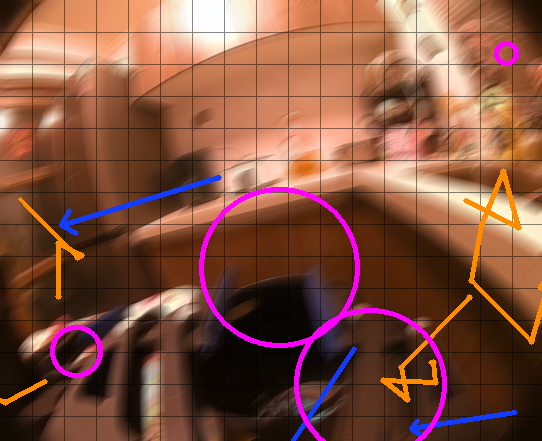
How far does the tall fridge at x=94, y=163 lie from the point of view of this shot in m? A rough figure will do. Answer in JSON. {"answer_m": 0.65}
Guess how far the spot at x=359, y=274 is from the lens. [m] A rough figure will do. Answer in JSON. {"answer_m": 0.75}
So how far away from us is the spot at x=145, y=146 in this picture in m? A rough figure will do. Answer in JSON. {"answer_m": 1.01}
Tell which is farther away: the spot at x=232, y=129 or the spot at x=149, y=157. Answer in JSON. {"answer": "spot at x=232, y=129"}
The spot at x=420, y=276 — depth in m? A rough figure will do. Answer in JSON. {"answer_m": 0.31}
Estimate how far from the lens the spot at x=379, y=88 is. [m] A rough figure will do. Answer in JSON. {"answer_m": 0.79}
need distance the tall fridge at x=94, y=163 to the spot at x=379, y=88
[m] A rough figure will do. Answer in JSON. {"answer_m": 1.39}
